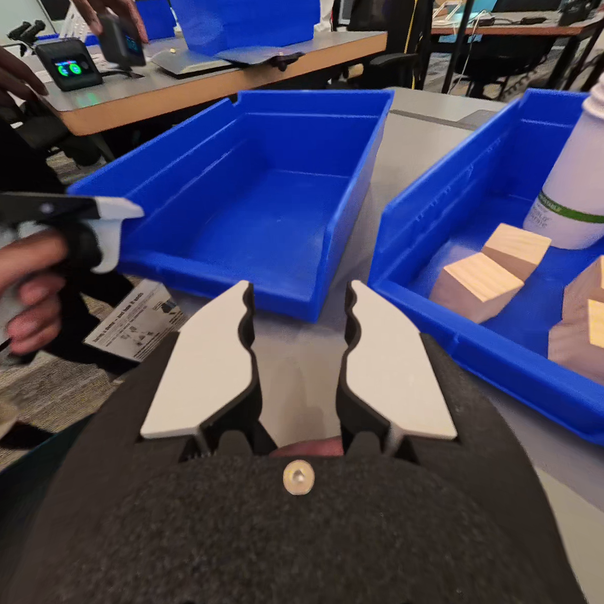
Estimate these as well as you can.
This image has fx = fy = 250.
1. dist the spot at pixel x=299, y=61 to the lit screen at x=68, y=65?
In the real scene, the spot at pixel x=299, y=61 and the lit screen at x=68, y=65 are separated by 42.2 cm, point to point.
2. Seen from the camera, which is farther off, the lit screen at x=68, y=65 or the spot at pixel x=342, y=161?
Seen from the camera, of the lit screen at x=68, y=65 and the spot at pixel x=342, y=161 the further one is the lit screen at x=68, y=65.
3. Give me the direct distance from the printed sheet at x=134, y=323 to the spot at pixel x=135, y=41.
The vector from the printed sheet at x=134, y=323 to the spot at pixel x=135, y=41 has a length of 53.0 cm.
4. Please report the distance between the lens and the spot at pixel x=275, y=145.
The distance from the camera to the spot at pixel x=275, y=145 is 38.1 cm.
